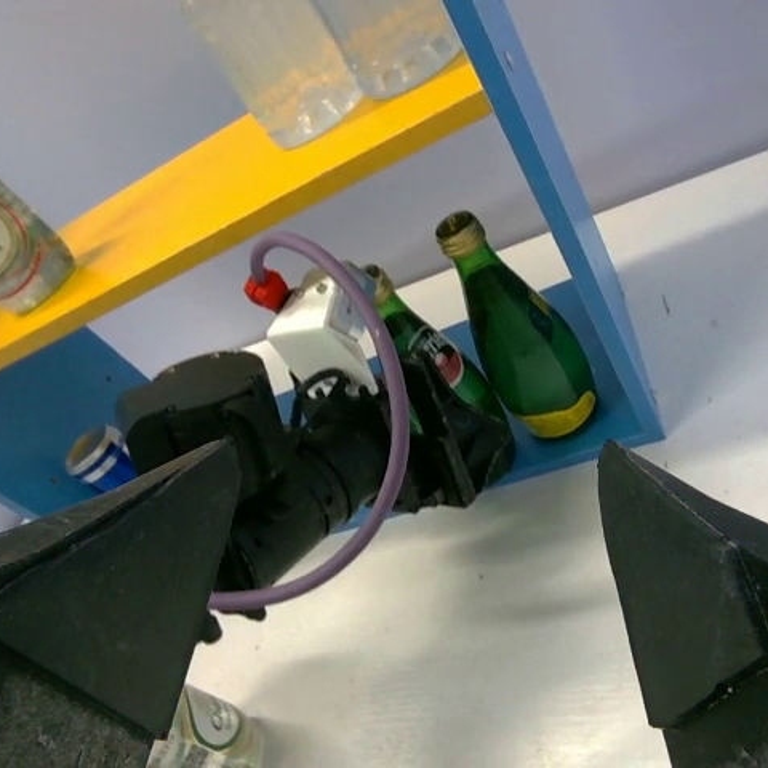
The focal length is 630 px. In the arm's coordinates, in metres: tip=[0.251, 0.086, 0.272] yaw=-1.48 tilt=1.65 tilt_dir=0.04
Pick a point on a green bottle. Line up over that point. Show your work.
Green bottle: pixel (536, 364)
Going straight down, the gripper lands at: (691, 747)
Offset right in the image ≈ -0.024 m
Offset up in the image ≈ 0.213 m
Image right, in the arm's axes = (cos(yaw), sin(yaw)) = (cos(-1.48), sin(-1.48)) = (0.091, -0.996)
Image up, in the arm's axes = (-sin(yaw), cos(yaw)) = (0.996, 0.091)
Move = offset right × image right + offset up × image up = -0.024 × (0.091, -0.996) + 0.213 × (0.996, 0.091) = (0.210, 0.043) m
New position = tip + move = (0.251, 0.086) + (0.210, 0.043) = (0.461, 0.129) m
Length of the move = √(0.210² + 0.043²) = 0.214 m
Already lined up (within 0.02 m)? 0.214 ≥ 0.02, so no
